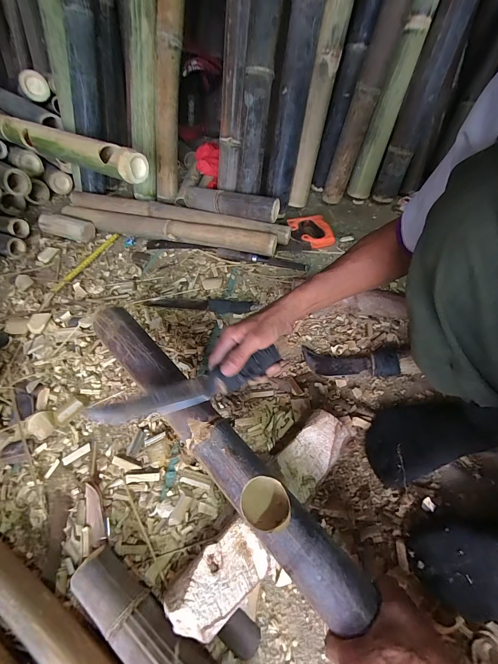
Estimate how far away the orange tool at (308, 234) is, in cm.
80.0
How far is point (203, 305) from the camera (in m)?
0.681
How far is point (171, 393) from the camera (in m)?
0.403
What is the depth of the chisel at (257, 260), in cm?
76.3
